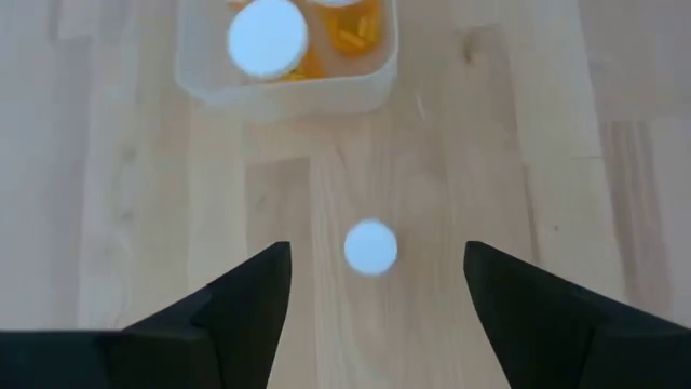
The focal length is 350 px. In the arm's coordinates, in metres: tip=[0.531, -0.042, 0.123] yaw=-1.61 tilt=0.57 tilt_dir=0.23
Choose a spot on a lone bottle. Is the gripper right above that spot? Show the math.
Lone bottle: pixel (371, 247)
Spot straight below the gripper: (390, 262)
Error right in the image ~ -0.008 m
Error up in the image ~ 0.007 m
Image right, in the arm's axes = (cos(yaw), sin(yaw)) = (cos(-1.61), sin(-1.61)) = (-0.039, -0.999)
Image up, in the arm's axes = (-sin(yaw), cos(yaw)) = (0.999, -0.039)
Move = error right * image right + error up * image up = -0.008 * (-0.039, -0.999) + 0.007 * (0.999, -0.039) = (0.007, 0.008) m
Goal = tip + move = (0.531, -0.042) + (0.007, 0.008) = (0.538, -0.034) m
Distance to move = sqrt(0.007**2 + 0.008**2) = 0.011 m
Lined up (within 0.02 m)? 0.011 < 0.02, so yes
